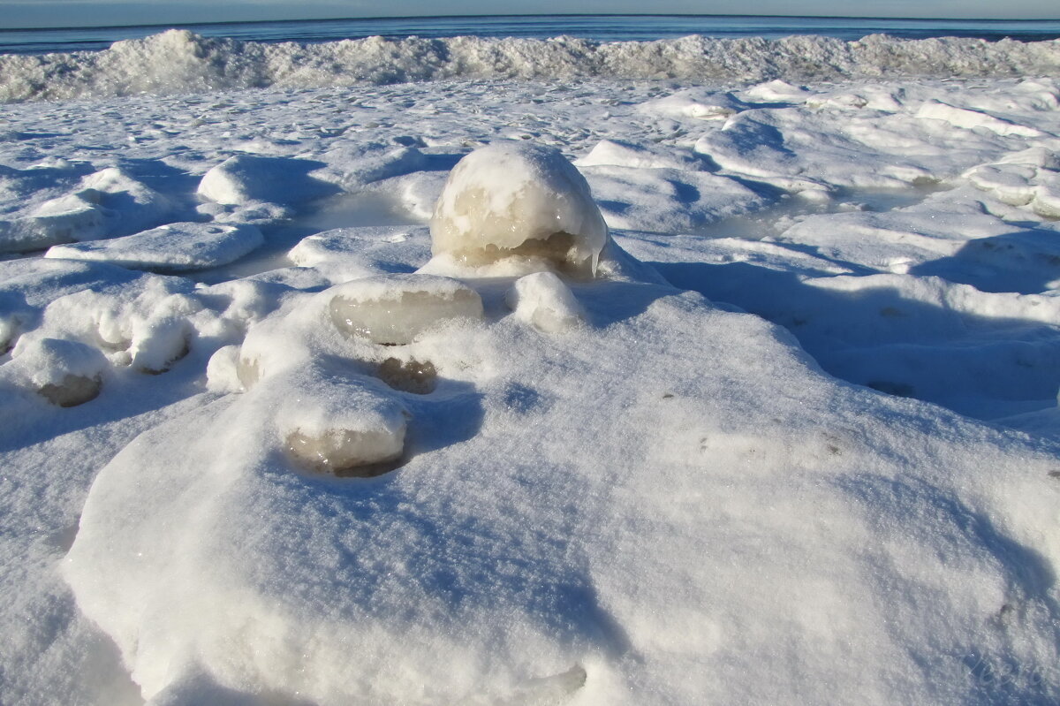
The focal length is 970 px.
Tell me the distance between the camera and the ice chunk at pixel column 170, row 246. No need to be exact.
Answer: 2.7 meters
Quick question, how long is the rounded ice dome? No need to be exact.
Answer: 0.3 meters
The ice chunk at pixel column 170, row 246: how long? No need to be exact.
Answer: 0.6 meters
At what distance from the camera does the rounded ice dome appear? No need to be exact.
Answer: 1.9 meters
